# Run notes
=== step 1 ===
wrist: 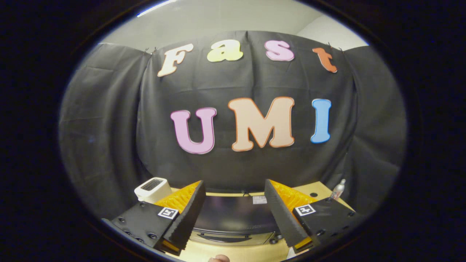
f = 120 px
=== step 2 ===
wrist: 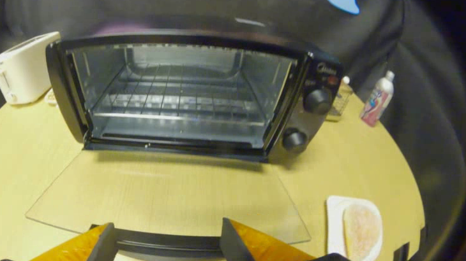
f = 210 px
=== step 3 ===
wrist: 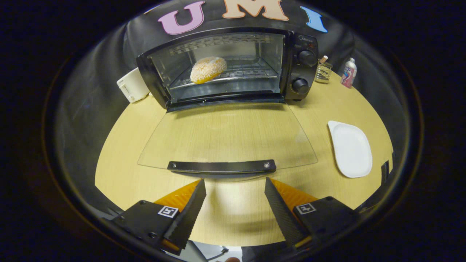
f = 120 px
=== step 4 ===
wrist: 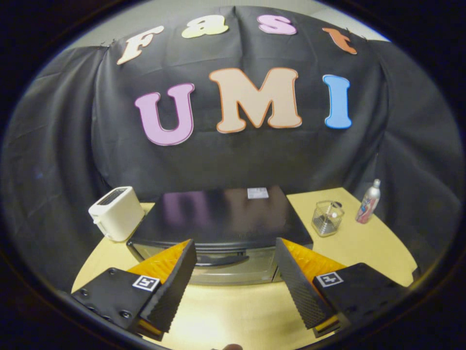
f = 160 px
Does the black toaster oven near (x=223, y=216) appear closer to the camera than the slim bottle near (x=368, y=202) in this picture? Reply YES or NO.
YES
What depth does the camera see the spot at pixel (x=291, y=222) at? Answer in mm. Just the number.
255
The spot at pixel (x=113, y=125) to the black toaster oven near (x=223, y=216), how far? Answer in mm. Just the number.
813
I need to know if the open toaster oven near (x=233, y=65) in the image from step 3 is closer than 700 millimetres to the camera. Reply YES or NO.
YES
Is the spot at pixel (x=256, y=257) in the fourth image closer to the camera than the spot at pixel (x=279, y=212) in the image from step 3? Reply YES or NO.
NO
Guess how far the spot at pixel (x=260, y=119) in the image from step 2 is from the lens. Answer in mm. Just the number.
312
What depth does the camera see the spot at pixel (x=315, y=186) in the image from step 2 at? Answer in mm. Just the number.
320
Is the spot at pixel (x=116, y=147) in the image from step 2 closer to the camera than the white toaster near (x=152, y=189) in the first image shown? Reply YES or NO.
YES
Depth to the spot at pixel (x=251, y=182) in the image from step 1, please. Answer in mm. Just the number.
702
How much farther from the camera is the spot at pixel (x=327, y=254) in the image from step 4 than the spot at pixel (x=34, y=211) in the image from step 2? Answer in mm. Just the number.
183
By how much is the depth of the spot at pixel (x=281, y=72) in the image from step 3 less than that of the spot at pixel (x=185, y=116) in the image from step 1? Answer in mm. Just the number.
483
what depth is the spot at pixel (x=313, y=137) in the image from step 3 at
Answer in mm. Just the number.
202
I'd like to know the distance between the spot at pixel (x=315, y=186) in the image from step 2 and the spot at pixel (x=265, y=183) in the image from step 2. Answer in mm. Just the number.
95
